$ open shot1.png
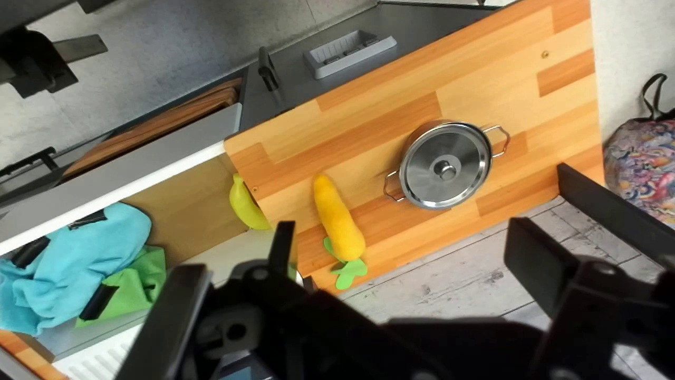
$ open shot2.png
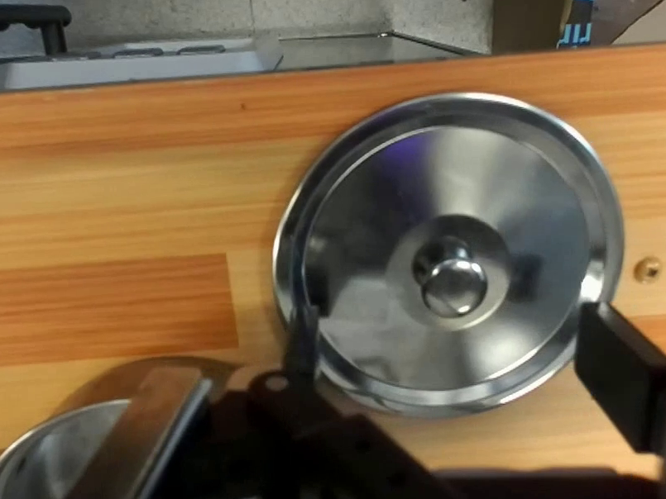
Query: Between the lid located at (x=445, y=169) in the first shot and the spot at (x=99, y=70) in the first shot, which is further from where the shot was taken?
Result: the spot at (x=99, y=70) in the first shot
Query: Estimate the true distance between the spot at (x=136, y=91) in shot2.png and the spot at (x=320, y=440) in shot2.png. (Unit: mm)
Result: about 104 millimeters
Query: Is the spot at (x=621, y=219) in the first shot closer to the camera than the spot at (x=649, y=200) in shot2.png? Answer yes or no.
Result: no
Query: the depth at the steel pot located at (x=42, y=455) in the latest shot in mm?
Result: about 167 millimeters
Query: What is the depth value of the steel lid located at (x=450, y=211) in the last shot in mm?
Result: about 161 millimeters
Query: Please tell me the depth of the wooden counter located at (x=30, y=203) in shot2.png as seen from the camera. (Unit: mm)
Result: about 164 millimeters
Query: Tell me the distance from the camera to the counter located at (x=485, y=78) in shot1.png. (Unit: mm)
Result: about 401 millimeters
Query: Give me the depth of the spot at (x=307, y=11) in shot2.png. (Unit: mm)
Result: about 685 millimeters
